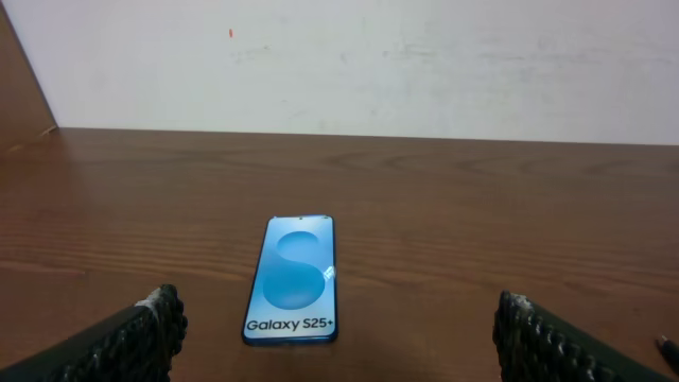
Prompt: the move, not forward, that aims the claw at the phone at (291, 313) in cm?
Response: Jog 4.1 centimetres to the left and 14.1 centimetres down.

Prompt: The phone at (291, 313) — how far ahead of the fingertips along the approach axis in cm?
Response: That'd be 13.8 centimetres.

